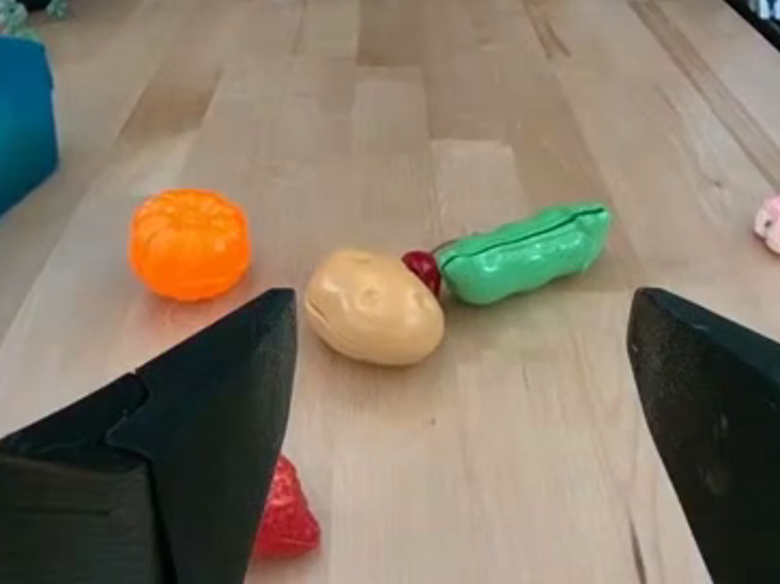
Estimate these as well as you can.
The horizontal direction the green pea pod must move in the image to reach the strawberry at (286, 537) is left.
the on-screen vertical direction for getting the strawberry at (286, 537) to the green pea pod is up
